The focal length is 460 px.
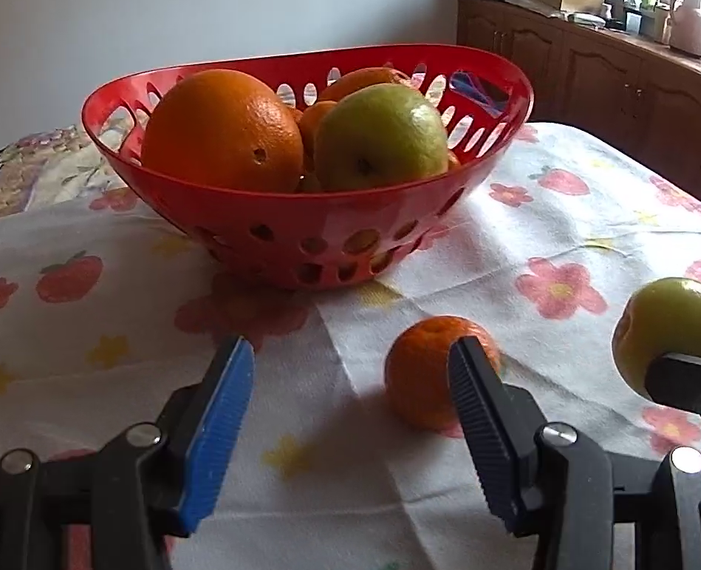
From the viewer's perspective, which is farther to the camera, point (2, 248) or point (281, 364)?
point (2, 248)

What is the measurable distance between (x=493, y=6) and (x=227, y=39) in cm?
122.2

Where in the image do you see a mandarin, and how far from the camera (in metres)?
(433, 369), 0.161 metres

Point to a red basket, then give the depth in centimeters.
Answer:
(311, 213), 15.6 centimeters

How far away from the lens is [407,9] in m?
1.896

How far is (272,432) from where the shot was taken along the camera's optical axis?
180 mm

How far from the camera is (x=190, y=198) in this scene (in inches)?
6.07

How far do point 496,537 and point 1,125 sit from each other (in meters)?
2.399

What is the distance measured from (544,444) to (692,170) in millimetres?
1434

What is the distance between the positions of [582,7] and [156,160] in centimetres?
182.3

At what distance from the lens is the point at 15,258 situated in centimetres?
26.5

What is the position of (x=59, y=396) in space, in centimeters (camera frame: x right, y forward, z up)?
(-14.1, 18.4, -5.9)

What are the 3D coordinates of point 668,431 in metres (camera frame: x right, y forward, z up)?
(0.146, 0.166, -0.073)

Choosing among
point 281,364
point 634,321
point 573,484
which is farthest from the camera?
point 281,364

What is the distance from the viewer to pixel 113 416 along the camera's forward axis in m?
0.180

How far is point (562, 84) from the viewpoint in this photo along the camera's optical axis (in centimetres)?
148.6

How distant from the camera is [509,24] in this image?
1645mm

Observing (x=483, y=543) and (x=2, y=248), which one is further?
(x=2, y=248)

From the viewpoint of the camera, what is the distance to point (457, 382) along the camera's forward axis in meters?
0.113
